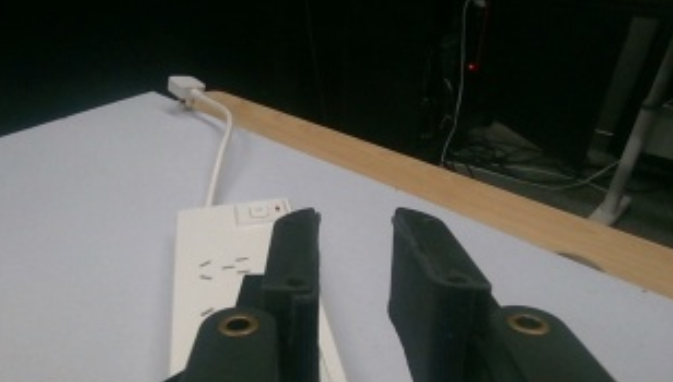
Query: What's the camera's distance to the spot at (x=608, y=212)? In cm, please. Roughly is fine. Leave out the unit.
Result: 162
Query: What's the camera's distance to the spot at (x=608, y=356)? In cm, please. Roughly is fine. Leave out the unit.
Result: 28
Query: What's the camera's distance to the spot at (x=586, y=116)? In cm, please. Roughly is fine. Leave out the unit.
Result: 172
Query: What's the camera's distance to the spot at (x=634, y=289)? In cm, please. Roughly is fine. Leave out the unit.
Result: 33
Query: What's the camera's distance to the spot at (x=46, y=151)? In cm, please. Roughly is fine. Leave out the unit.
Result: 49
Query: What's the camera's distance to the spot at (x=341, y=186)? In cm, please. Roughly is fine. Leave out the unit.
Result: 44
